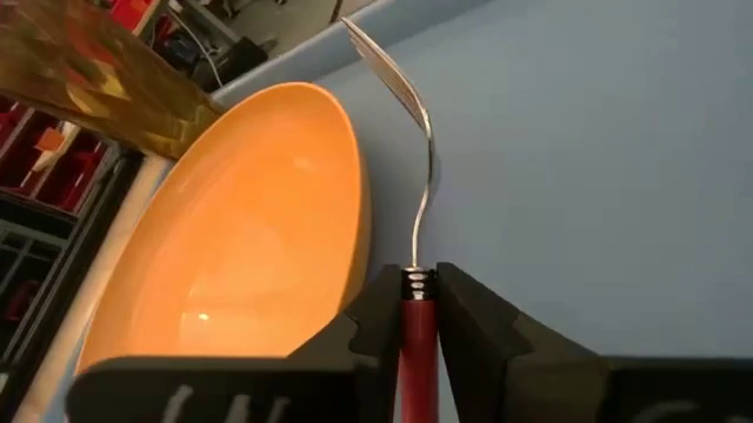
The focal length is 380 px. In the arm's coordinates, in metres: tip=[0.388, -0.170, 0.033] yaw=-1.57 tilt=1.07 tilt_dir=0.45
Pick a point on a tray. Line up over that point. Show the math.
Tray: at (587, 153)
Going straight down, the gripper lands at: (471, 307)
Gap right in the image ≈ 0.050 m
Gap up in the image ≈ 0.045 m
Image right, in the arm's axes = (cos(yaw), sin(yaw)) = (cos(-1.57), sin(-1.57)) = (0.001, -1.000)
Image up, in the arm's axes = (-sin(yaw), cos(yaw)) = (1.000, 0.001)
Move = gap right * image right + gap up * image up = 0.050 * (0.001, -1.000) + 0.045 * (1.000, 0.001) = (0.045, -0.050) m
Goal = tip + move = (0.388, -0.170) + (0.045, -0.050) = (0.433, -0.220) m
Length of the move = sqrt(0.045^2 + (-0.050)^2) = 0.067 m
Lined up to begin with (within 0.02 m)? 0.067 >= 0.02, so no
